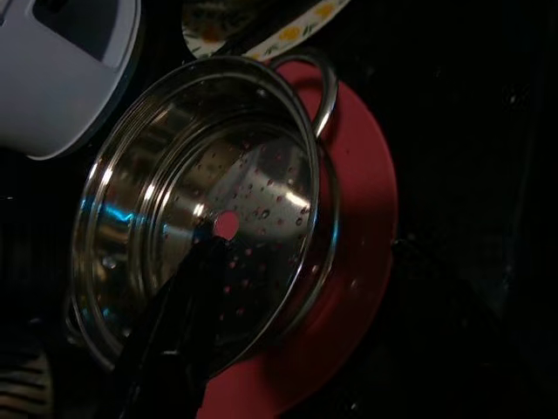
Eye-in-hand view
Q: Now find how far the point at x=388, y=196 is from the pan at x=252, y=175. Give it in meters. No need to be exact. Just the number.
A: 0.08
